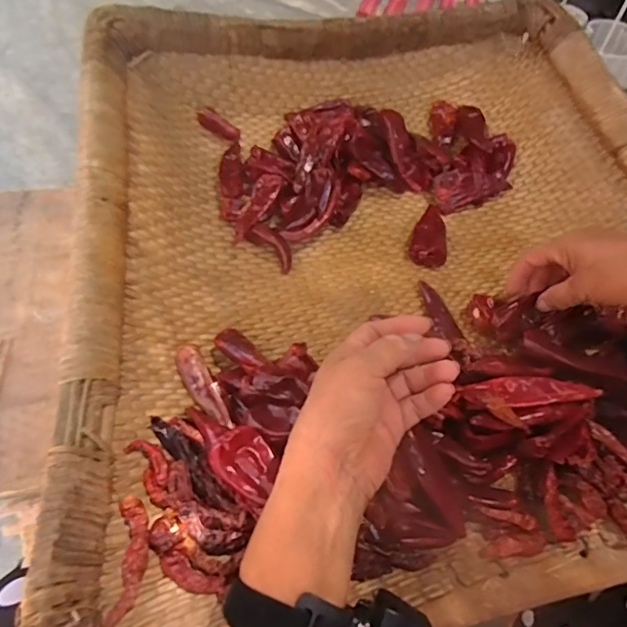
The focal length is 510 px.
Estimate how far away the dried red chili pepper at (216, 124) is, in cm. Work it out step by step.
Endpoints: (199, 110), (237, 141)
Physical size ≈ 5.6 cm
Size in the image = √((237 − 199)² + (141 − 110)²) = 49 px
Depth = focal length × physical size ÷ size in the image = 510 × 5.6 ÷ 49 = 58.3 cm
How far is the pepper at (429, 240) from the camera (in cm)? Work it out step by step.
Endpoints: (430, 204), (429, 268)
Physical size ≈ 7.0 cm
Size in the image = √((430 − 429)² + (268 − 204)²) = 64 px
Depth = focal length × physical size ÷ size in the image = 510 × 7.0 ÷ 64 = 55.8 cm
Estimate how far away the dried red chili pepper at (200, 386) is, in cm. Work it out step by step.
Endpoints: (183, 345), (230, 428)
Physical size ≈ 7.8 cm
Size in the image = √((230 − 183)² + (428 − 345)²) = 95 px
Depth = focal length × physical size ÷ size in the image = 510 × 7.8 ÷ 95 = 41.9 cm
